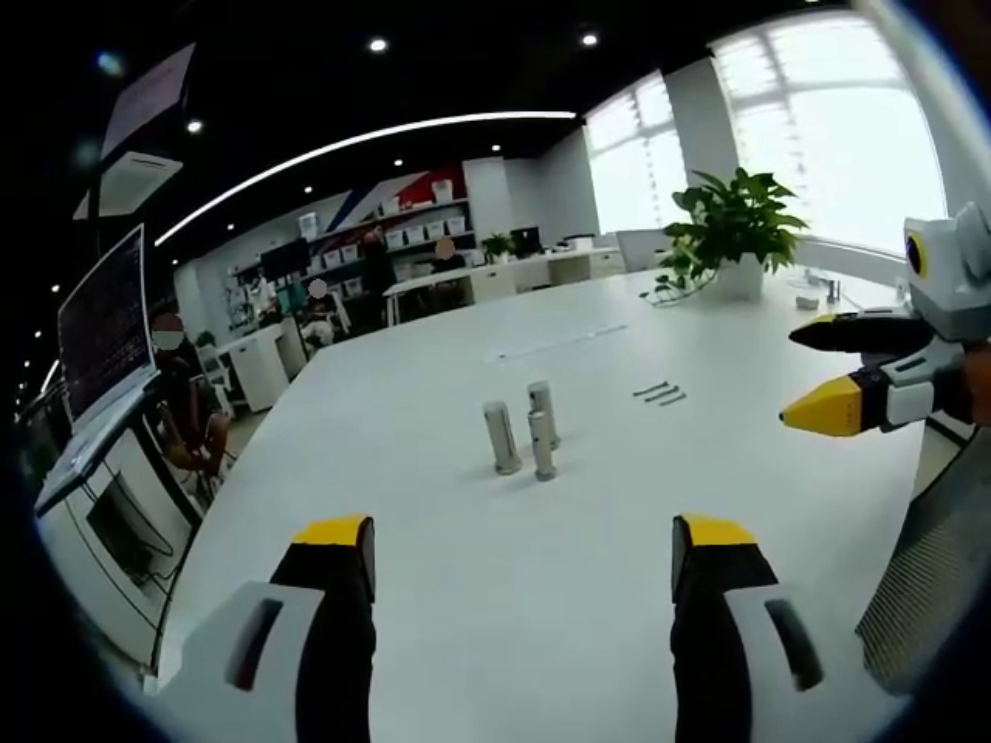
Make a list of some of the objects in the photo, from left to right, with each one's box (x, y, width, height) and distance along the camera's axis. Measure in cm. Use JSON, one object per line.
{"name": "white desk", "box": [163, 274, 760, 469], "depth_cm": 29.4}
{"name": "white desk", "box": [382, 249, 240, 78], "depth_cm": 361.6}
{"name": "white storage bin", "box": [432, 180, 22, 23], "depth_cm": 479.4}
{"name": "white cabinet", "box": [471, 265, 45, 38], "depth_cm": 297.3}
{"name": "green potted plant", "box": [482, 234, 34, 29], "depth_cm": 341.3}
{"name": "silver metal cylinder", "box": [483, 401, 39, 74], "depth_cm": 28.1}
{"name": "black computer monitor", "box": [511, 226, 33, 31], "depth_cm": 376.5}
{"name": "silver metal cylinder", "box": [528, 381, 33, 68], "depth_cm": 28.6}
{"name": "white cabinet", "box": [588, 251, 38, 28], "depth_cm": 326.2}
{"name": "green potted plant", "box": [658, 167, 150, 133], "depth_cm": 60.6}

